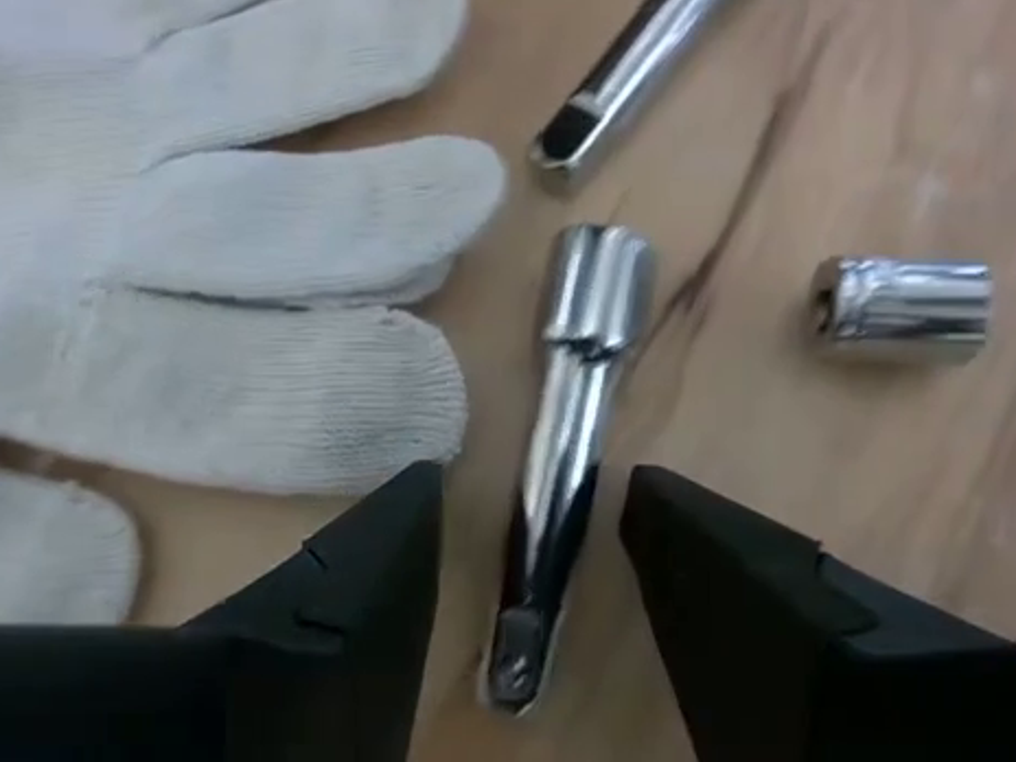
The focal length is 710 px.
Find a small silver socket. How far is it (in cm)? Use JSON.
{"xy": [898, 303], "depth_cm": 9.5}
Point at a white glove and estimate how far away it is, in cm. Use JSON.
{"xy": [101, 261], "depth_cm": 10.6}
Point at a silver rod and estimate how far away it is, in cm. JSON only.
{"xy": [636, 64], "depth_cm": 11.0}
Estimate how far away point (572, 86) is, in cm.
11.3
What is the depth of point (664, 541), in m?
0.089
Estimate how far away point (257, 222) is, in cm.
10.4
